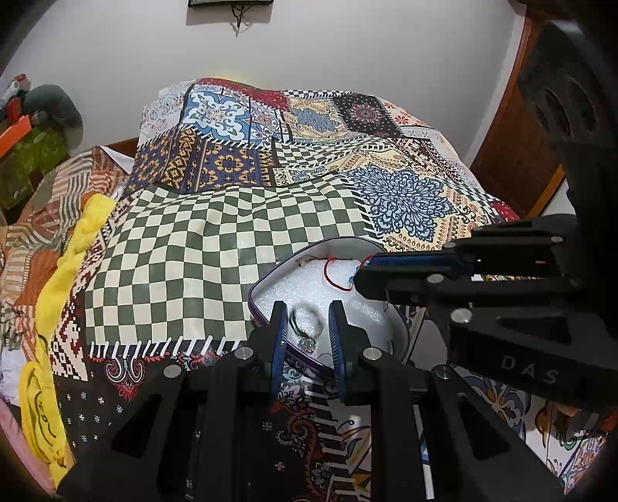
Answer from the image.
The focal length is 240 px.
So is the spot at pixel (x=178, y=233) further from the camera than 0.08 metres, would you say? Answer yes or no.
yes
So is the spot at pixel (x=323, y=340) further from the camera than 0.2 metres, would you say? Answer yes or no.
no
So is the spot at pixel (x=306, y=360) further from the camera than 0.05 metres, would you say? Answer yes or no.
yes
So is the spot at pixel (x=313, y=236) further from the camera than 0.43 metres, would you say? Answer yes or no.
no
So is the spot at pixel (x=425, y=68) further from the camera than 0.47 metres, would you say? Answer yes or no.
yes
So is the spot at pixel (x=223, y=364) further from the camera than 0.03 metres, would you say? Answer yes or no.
yes
